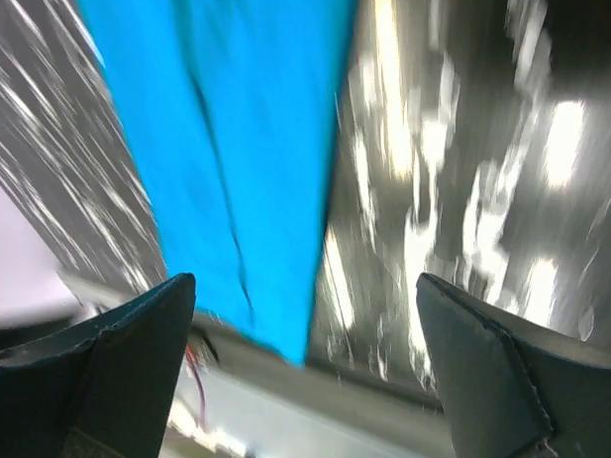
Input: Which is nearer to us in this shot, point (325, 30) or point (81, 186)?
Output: That's point (325, 30).
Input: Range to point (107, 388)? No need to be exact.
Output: About 9 centimetres from the camera.
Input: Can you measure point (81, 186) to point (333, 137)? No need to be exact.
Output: ~37 centimetres
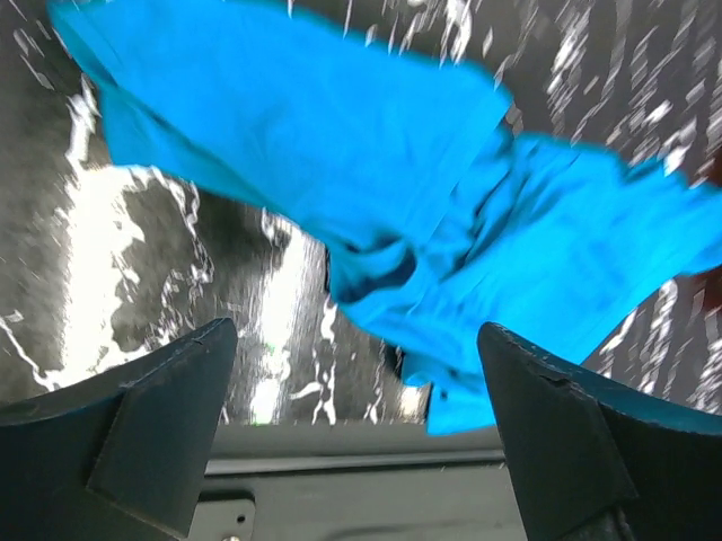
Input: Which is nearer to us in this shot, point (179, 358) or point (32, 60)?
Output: That's point (179, 358).
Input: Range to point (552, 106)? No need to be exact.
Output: About 34 centimetres from the camera.
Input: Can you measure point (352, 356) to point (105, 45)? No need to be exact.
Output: ~23 centimetres
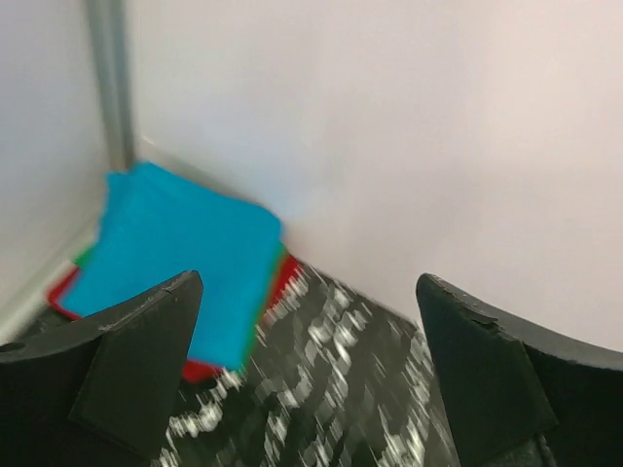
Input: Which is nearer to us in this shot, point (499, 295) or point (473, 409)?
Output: That's point (473, 409).
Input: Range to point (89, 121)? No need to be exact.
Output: About 45 centimetres from the camera.
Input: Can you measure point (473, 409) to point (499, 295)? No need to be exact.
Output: ~46 centimetres
